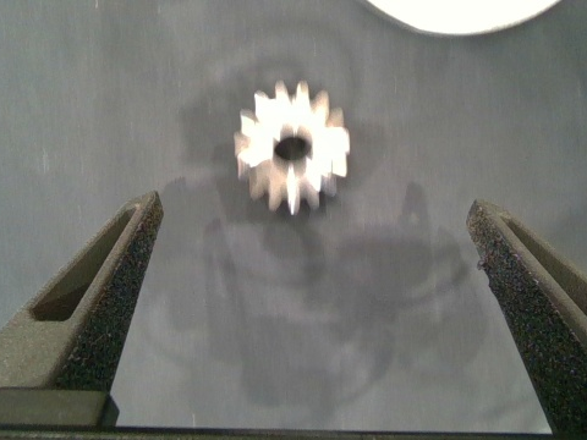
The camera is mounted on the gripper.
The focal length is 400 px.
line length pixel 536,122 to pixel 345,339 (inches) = 5
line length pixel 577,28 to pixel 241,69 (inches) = 6
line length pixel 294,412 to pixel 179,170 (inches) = 5
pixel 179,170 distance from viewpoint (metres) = 0.16
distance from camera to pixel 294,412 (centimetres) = 20
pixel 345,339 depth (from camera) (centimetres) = 20
